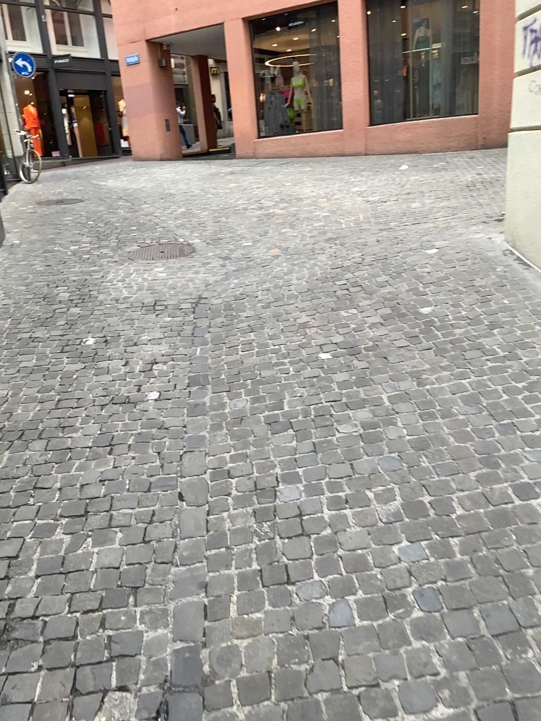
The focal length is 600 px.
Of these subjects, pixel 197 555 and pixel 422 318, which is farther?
pixel 422 318

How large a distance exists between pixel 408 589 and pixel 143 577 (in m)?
0.90

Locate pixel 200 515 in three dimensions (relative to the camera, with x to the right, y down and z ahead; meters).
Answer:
(-0.27, 0.64, 2.37)

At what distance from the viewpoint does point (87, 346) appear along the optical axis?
4062 mm

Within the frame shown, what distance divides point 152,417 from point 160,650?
4.81 feet

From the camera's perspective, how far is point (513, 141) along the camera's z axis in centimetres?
433

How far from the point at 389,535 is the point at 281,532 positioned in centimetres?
39

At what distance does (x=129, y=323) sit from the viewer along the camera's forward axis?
174 inches

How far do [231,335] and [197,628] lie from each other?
239 centimetres

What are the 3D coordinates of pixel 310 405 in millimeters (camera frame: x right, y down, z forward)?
(206, 268, 3037)

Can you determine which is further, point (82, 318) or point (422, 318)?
point (82, 318)

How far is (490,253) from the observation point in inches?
185

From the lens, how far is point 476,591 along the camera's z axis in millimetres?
1855

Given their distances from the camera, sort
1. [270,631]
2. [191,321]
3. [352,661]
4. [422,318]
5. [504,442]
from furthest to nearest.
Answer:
[191,321], [422,318], [504,442], [270,631], [352,661]

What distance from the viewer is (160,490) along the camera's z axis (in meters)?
2.55

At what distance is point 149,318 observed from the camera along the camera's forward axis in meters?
4.50

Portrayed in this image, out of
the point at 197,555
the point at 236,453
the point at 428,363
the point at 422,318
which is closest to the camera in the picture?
the point at 197,555

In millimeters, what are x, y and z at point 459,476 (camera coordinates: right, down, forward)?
(750, 487, 2371)

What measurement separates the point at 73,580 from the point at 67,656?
0.32 metres

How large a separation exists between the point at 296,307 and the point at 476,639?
291cm

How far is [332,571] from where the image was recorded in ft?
6.59

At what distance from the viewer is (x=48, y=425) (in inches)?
122
